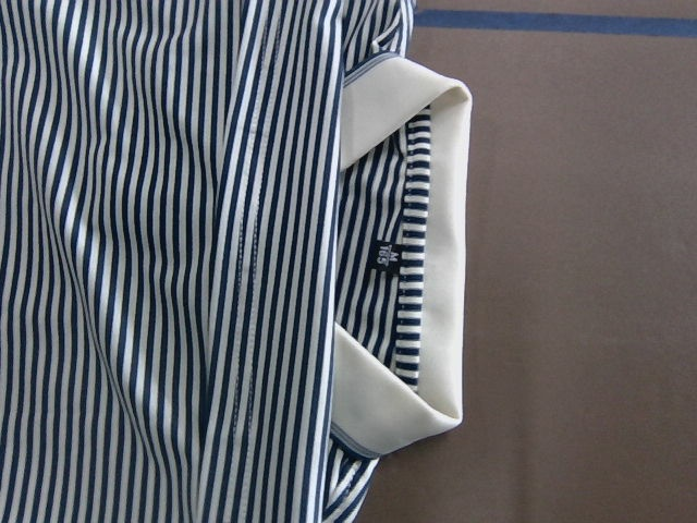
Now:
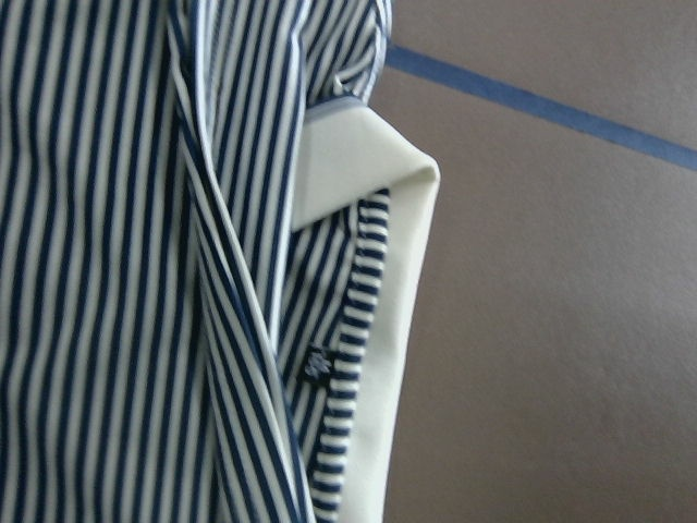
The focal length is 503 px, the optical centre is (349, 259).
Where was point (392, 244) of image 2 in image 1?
[437, 154]
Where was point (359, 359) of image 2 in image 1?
[421, 248]
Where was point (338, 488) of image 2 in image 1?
[416, 351]
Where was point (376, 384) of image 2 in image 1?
[440, 269]
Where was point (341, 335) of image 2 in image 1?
[403, 231]
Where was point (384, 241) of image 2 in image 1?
[428, 153]
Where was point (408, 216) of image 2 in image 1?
[449, 130]
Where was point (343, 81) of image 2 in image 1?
[380, 43]
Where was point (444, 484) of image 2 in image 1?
[524, 357]
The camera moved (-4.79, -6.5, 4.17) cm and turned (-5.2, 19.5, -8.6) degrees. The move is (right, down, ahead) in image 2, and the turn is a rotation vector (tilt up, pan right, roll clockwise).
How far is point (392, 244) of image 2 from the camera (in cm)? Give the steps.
Same point in image 1: (437, 154)
Lens distortion: small
Without the rotation = (437, 154) rotated by (5.2, -19.5, 8.6) degrees = (283, 108)
Shift in y = 108 - 244 = -136 px
Pixels from centre = 108 - 259 = -151 px
Depth = (focal length × move down - pixels from centre × move ahead) / shift = (503 × (-6.5) - (-151) × 4.17) / (-136) = (-3269.5 - (-629.67)) / (-136) = -2639.83 / (-136) = 19.4 cm
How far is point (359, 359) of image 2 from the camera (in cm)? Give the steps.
Same point in image 1: (421, 248)
Lens distortion: small
Without the rotation = (421, 248) rotated by (5.2, -19.5, 8.6) degrees = (253, 200)
Shift in y = 200 - 359 = -159 px
Pixels from centre = 200 - 259 = -59 px
Depth = (focal length × move down - pixels from centre × move ahead) / shift = (503 × (-6.5) - (-59) × 4.17) / (-159) = (-3269.5 - (-246.03)) / (-159) = -3023.47 / (-159) = 19.0 cm
